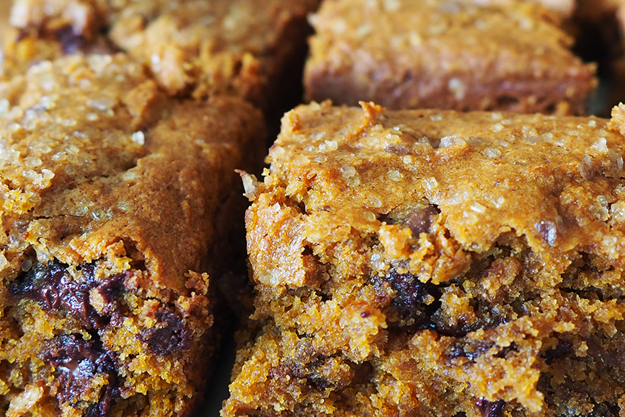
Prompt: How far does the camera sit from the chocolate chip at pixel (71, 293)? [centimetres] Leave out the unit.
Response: 14.7

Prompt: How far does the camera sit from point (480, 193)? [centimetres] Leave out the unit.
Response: 14.6

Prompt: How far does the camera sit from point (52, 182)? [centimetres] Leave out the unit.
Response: 15.2

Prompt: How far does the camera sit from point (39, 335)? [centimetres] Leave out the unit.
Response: 14.9

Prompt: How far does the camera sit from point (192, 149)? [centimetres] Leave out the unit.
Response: 16.5

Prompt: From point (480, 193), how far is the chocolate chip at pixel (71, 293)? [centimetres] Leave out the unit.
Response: 5.0

